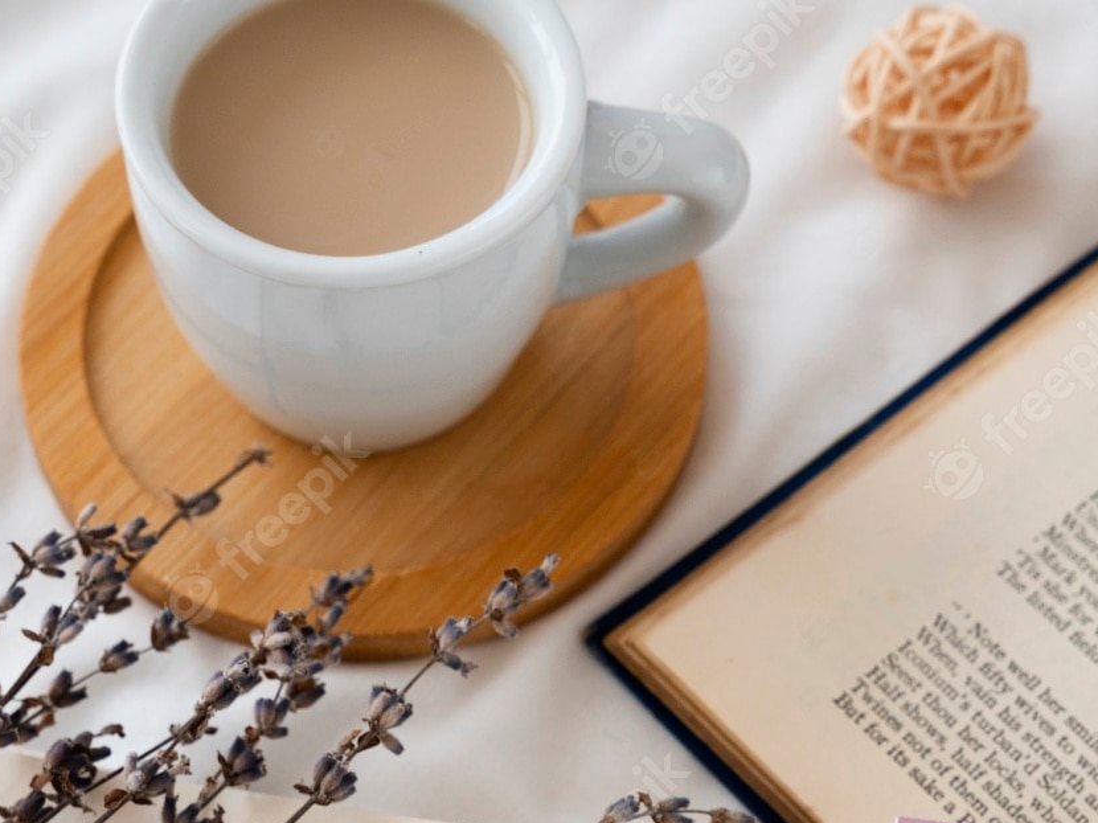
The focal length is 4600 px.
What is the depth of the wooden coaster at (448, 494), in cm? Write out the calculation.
Endpoints: (16, 352), (678, 482)
Physical size: about 9.4 cm
Apparent size = sqrt((678 - 16)^2 + (482 - 352)^2) = 675 px
Depth = focal length * physical size / apparent size = 4600 * 9.4 / 675 = 64.1 cm
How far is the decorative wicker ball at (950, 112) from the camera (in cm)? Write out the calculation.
Endpoints: (840, 111), (1037, 111)
Physical size: about 2.8 cm
Apparent size = 1037 - 840 = 197 px
Depth = focal length * physical size / apparent size = 4600 * 2.8 / 197 = 65.4 cm
